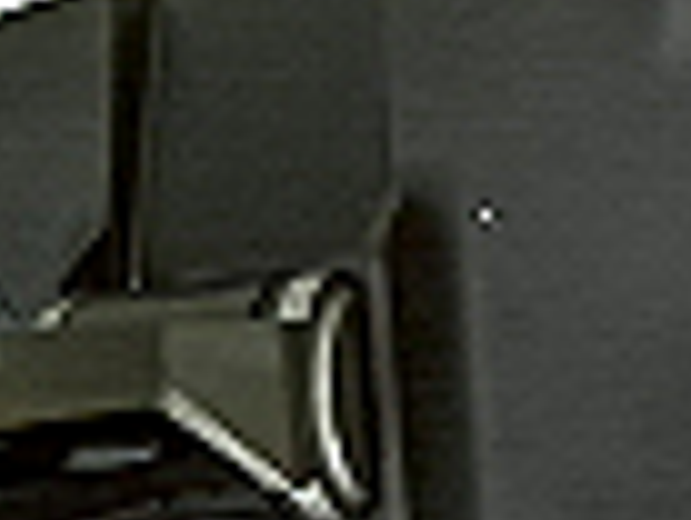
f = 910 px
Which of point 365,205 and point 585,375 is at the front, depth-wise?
Point 585,375
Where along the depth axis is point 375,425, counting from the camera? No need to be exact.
About 439 mm
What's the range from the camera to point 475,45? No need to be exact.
About 484 mm
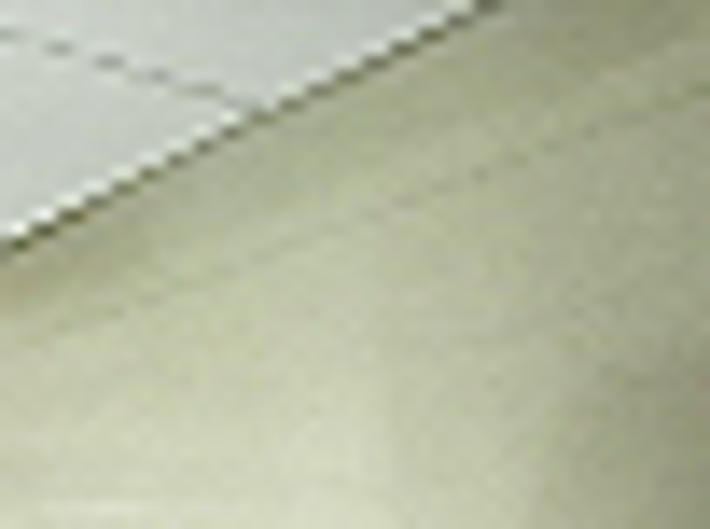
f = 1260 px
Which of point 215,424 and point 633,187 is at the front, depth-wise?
Point 633,187
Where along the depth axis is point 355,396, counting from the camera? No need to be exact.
About 1172 mm
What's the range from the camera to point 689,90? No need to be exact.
About 953 mm
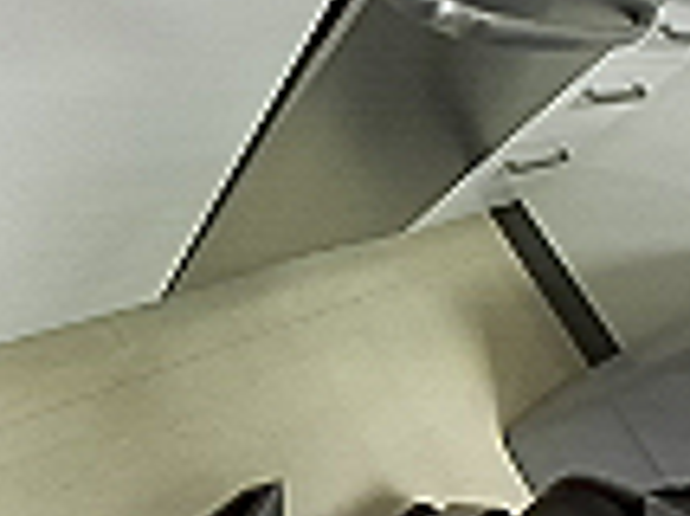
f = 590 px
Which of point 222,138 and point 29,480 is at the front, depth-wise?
Point 222,138
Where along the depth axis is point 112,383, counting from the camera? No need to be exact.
About 1016 mm
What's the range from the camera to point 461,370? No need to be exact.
About 1427 mm
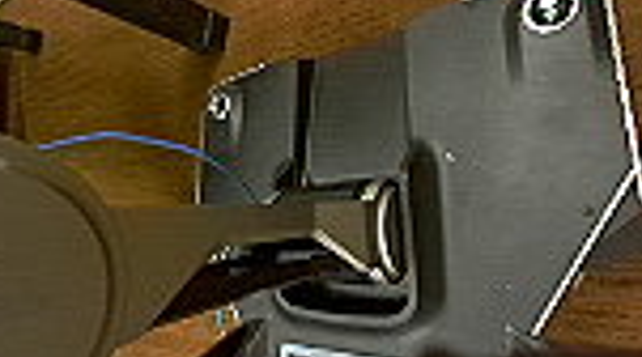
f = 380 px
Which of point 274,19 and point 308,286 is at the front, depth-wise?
Point 308,286
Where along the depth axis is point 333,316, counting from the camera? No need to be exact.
About 486 mm
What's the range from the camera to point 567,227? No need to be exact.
About 392 mm
